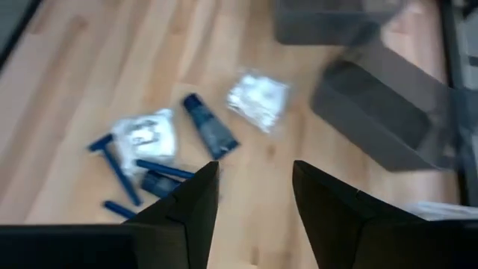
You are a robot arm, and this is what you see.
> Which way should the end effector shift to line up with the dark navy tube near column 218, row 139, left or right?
Left.
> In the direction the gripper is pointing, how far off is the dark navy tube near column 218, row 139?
23.4 cm.
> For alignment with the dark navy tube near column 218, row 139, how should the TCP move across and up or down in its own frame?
Left by 3.9 cm, down by 7.7 cm.
